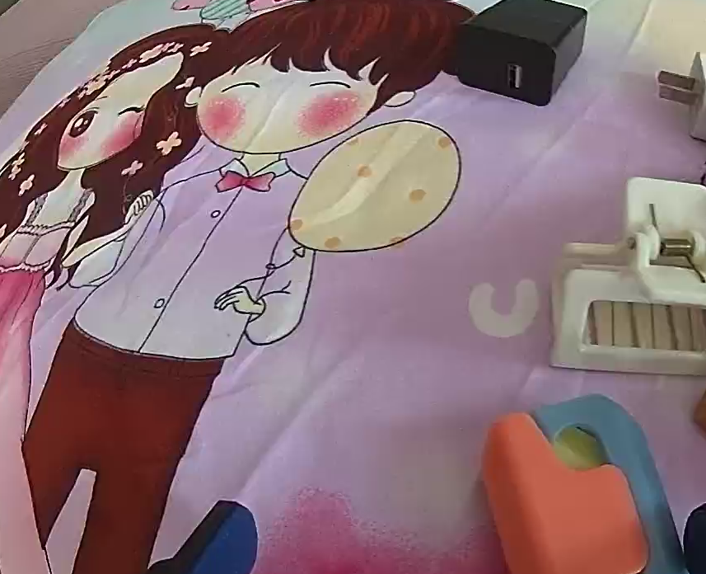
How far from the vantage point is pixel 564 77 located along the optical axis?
188 millimetres

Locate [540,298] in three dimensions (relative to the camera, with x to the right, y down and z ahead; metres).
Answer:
(0.055, 0.003, 0.141)

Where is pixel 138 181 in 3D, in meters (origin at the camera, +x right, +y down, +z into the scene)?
(-0.103, -0.051, 0.222)

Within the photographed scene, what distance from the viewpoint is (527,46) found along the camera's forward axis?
0.169m

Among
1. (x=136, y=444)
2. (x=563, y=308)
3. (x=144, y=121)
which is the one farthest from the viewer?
(x=144, y=121)

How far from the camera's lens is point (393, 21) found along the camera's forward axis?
23.8 cm

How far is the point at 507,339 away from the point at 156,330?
11.9cm

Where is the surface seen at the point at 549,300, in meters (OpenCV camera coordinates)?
(0.057, 0.003, 0.140)

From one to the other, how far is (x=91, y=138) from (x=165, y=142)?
0.206 ft

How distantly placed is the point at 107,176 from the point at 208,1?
0.172 metres

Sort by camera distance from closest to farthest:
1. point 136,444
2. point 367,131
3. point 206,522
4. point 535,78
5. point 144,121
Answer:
1. point 206,522
2. point 136,444
3. point 535,78
4. point 367,131
5. point 144,121

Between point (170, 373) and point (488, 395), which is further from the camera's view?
point (170, 373)

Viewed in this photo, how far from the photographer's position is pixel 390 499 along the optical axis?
120 millimetres

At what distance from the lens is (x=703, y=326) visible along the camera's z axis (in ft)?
0.353

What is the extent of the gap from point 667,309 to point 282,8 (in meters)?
0.270

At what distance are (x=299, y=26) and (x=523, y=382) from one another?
226 mm

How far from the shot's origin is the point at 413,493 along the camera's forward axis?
0.120 m

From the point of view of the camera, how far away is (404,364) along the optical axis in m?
0.140

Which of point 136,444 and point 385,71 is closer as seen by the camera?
point 136,444

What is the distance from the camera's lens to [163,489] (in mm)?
138

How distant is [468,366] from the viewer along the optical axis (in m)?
0.135

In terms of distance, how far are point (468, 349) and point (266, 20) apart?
0.237 m

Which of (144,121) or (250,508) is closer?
(250,508)
